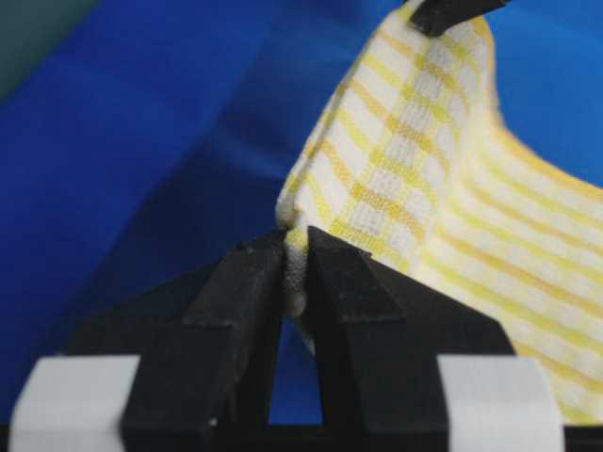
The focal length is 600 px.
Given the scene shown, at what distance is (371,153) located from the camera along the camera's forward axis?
0.216 meters

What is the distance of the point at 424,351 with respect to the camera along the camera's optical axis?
3.39 inches

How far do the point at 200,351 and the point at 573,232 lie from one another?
205 millimetres

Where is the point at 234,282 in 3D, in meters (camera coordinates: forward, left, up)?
(0.112, 0.011, -0.011)

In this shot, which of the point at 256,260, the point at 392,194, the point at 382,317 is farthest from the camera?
the point at 392,194

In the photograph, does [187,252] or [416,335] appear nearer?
[416,335]

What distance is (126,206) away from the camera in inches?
9.57

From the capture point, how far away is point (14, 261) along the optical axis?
231 mm

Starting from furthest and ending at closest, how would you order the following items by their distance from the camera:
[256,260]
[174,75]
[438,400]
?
[174,75] → [256,260] → [438,400]

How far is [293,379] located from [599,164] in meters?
0.163

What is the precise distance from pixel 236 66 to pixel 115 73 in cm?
5.4

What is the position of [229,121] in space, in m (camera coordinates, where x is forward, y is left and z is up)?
(0.261, 0.027, 0.044)

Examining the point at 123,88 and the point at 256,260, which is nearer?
the point at 256,260

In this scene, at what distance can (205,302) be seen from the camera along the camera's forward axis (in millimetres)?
104

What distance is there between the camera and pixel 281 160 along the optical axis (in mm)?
254

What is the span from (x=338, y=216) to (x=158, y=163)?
8.7cm

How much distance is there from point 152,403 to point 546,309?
0.197m

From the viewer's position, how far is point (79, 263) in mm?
233

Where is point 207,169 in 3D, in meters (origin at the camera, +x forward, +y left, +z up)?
(0.251, 0.035, 0.022)

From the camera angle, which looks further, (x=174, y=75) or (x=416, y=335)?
(x=174, y=75)

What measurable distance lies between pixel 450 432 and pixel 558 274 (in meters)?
0.189

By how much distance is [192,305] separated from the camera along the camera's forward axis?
10.0 cm

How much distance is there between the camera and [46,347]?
0.219 metres
